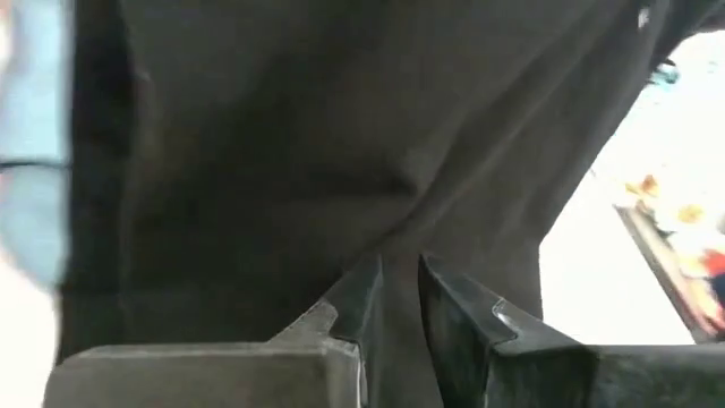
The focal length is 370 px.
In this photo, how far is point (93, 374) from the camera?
3.6 cm

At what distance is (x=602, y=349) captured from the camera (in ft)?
0.116

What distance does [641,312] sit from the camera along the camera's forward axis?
30.4cm

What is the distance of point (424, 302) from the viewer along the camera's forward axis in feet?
0.318

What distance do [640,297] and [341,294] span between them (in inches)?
13.54

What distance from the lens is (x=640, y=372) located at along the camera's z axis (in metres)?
0.035

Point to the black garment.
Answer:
(318, 149)

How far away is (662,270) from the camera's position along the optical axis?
13.67 inches

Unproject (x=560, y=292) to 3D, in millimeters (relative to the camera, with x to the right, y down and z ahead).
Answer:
(151, 66, 282)

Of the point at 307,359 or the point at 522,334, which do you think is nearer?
the point at 307,359

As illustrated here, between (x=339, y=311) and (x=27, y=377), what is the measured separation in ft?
0.525

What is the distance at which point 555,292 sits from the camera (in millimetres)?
281

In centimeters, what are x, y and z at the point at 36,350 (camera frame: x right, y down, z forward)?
(-13.8, 6.0, 15.3)

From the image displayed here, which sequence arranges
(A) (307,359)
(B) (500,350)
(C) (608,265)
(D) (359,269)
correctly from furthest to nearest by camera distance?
(C) (608,265) → (D) (359,269) → (B) (500,350) → (A) (307,359)

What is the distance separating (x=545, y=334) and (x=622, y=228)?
0.382 m

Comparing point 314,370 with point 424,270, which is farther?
point 424,270

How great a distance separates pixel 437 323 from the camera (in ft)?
0.281

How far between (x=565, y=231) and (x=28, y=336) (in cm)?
36.9
